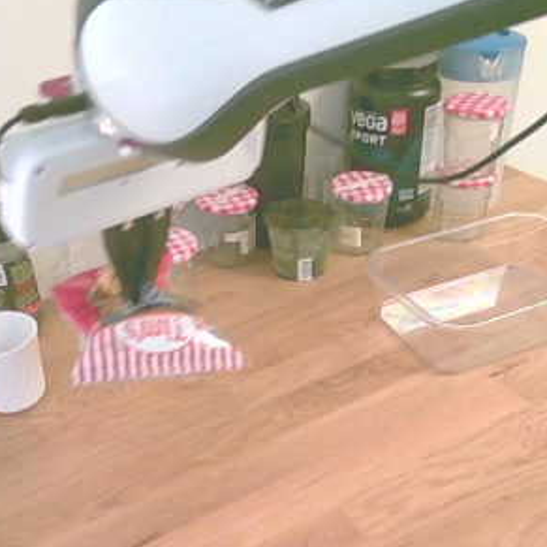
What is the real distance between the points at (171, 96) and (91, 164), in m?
0.176
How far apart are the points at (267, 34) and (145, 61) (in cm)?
5.4
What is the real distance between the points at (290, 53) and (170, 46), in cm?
5.1
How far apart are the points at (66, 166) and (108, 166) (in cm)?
3.3
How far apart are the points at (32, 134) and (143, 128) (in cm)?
15.1
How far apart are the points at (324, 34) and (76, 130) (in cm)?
23.2
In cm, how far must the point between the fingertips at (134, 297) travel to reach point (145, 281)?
2.9
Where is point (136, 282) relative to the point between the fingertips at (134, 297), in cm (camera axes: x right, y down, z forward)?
0.5, -1.0, -2.9
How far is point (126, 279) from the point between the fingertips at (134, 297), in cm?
4.0
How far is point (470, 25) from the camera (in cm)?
26.4
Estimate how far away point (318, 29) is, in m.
0.285
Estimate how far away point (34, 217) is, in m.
0.484
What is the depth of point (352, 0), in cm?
27.4
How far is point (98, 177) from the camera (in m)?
0.498
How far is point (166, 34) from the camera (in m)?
0.306
